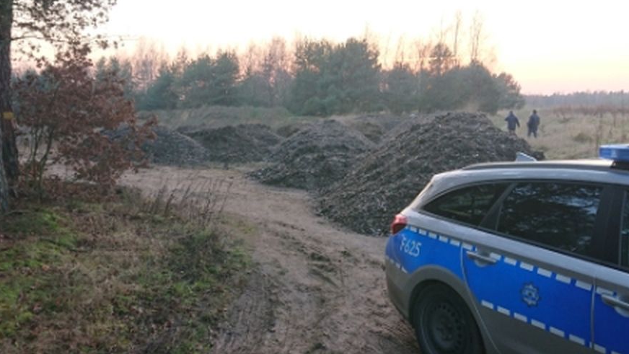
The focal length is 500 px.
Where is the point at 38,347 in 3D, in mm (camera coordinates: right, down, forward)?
(-2369, 1459, 4168)

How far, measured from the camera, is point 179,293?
5713 mm

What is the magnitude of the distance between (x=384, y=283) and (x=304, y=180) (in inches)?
413

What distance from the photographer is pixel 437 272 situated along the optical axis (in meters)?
4.12

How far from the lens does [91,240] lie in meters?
6.85

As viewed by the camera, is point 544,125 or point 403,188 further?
point 544,125

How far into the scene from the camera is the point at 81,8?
26.4 feet

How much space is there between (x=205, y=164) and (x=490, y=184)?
2073 cm

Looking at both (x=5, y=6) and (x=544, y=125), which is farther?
(x=544, y=125)

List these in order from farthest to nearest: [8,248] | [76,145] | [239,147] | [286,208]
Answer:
[239,147]
[286,208]
[76,145]
[8,248]

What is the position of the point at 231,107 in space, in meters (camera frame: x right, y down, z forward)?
(-8.38, -7.07, 49.57)

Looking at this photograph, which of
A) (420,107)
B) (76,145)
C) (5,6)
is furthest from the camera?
(420,107)

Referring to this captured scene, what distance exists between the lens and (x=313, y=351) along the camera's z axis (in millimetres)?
4696

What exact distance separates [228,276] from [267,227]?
3693 millimetres

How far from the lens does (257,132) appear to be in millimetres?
28606

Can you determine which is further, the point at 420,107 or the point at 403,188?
the point at 420,107

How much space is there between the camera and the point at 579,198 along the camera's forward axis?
134 inches

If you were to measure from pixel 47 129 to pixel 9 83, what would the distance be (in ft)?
3.35

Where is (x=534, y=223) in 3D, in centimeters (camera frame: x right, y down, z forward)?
(154, 32, 361)

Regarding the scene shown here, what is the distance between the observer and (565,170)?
142 inches

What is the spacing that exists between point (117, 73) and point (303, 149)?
1008 centimetres

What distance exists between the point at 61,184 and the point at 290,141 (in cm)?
1279

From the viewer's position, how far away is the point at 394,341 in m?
4.91
